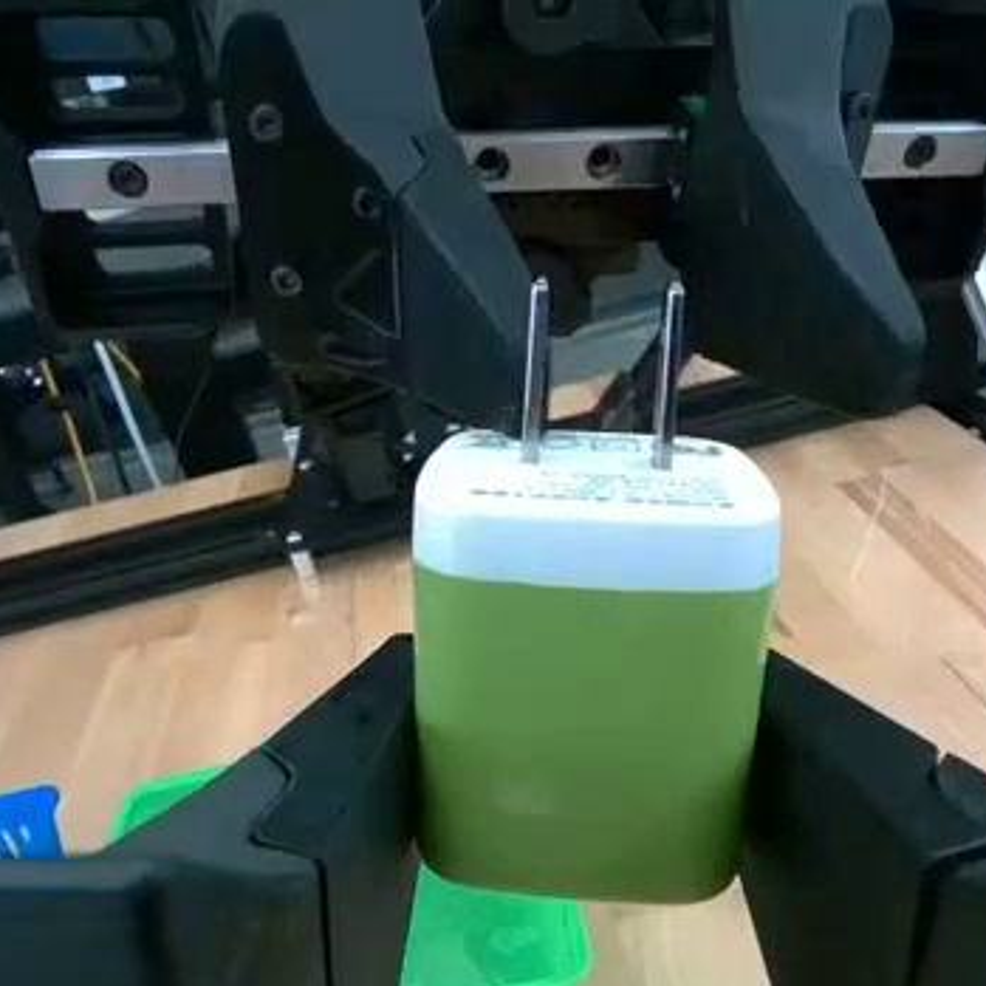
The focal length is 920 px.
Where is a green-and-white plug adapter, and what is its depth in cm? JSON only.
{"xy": [591, 679], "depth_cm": 7.8}
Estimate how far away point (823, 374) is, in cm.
11.2
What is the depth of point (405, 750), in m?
0.074
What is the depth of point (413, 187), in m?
0.114
